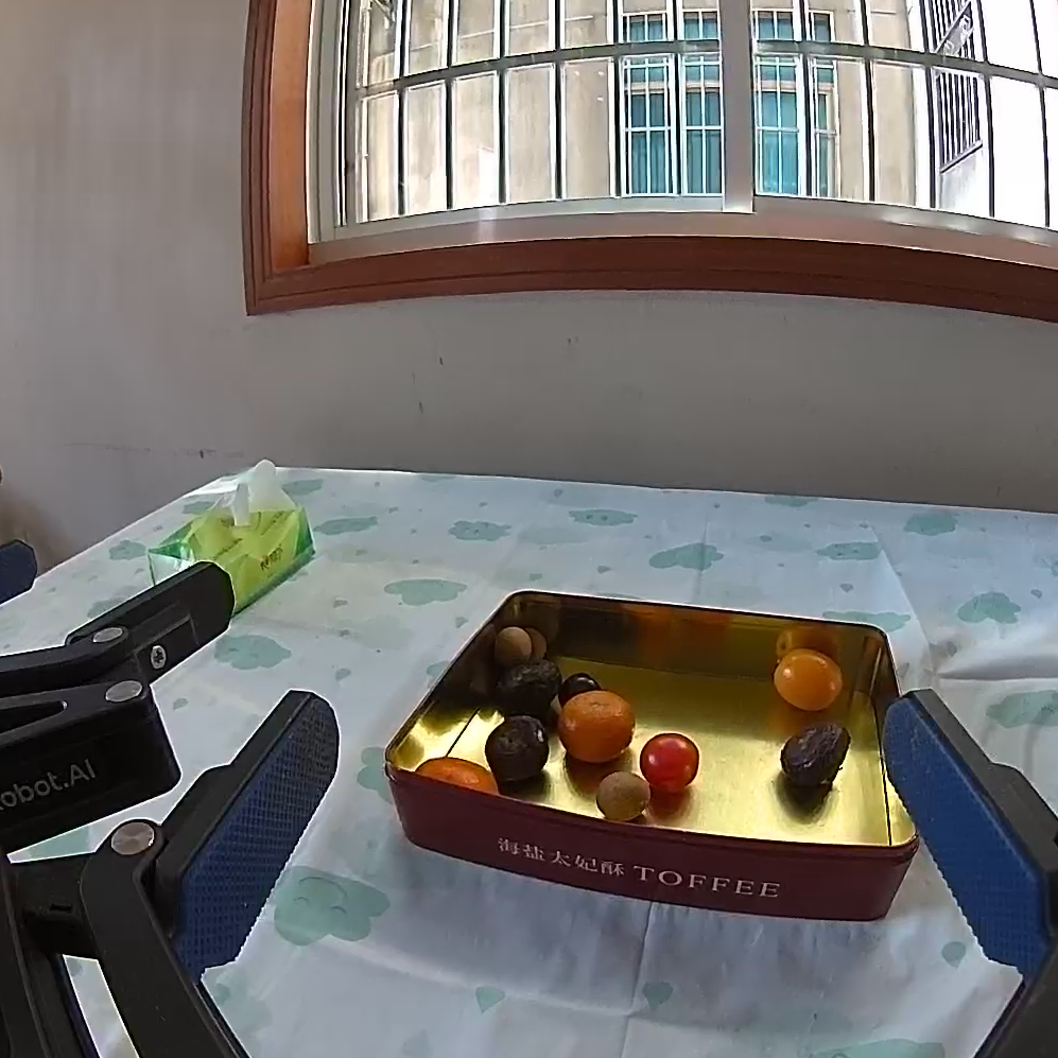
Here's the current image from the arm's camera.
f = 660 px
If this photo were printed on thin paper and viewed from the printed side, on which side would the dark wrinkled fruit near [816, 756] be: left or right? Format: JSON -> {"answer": "right"}
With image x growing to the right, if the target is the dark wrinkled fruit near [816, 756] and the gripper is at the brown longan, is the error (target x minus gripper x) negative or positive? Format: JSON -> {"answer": "positive"}
